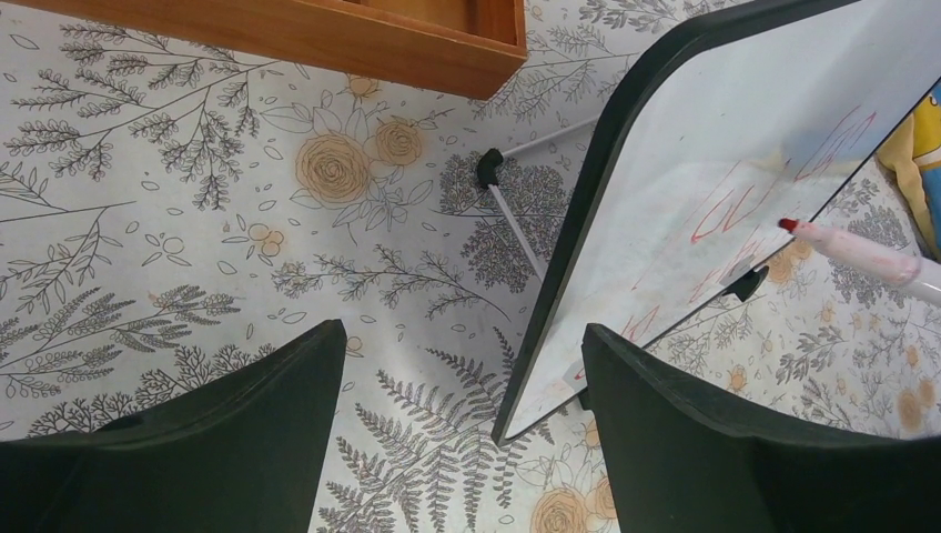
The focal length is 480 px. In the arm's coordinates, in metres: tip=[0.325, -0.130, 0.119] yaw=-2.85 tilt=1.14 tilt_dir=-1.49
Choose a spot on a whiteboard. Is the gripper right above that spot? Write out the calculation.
Whiteboard: pixel (746, 121)
Where the gripper would land: (377, 350)
Error right in the image ≈ 0.060 m
Error up in the image ≈ 0.056 m
Image right, in the arm's axes = (cos(yaw), sin(yaw)) = (cos(-2.85), sin(-2.85)) = (-0.958, -0.287)
Image up, in the arm's axes = (-sin(yaw), cos(yaw)) = (0.287, -0.958)
Move = error right * image right + error up * image up = 0.060 * (-0.958, -0.287) + 0.056 * (0.287, -0.958) = (-0.041, -0.071) m
Goal = tip + move = (0.325, -0.130) + (-0.041, -0.071) = (0.284, -0.201) m
Distance to move = sqrt((-0.041)^2 + (-0.071)^2) = 0.082 m
Lined up (within 0.02 m)? 0.082 >= 0.02, so no
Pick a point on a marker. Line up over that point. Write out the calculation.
Marker: pixel (910, 272)
Where the gripper would land: (377, 350)
Error right in the image ≈ 0.088 m
Error up in the image ≈ 0.011 m
Image right, in the arm's axes = (cos(yaw), sin(yaw)) = (cos(-2.85), sin(-2.85)) = (-0.958, -0.287)
Image up, in the arm's axes = (-sin(yaw), cos(yaw)) = (0.287, -0.958)
Move = error right * image right + error up * image up = 0.088 * (-0.958, -0.287) + 0.011 * (0.287, -0.958) = (-0.081, -0.036) m
Goal = tip + move = (0.325, -0.130) + (-0.081, -0.036) = (0.244, -0.166) m
Distance to move = sqrt((-0.081)^2 + (-0.036)^2) = 0.089 m
Lined up before moving (within 0.02 m)? 0.089 >= 0.02, so no
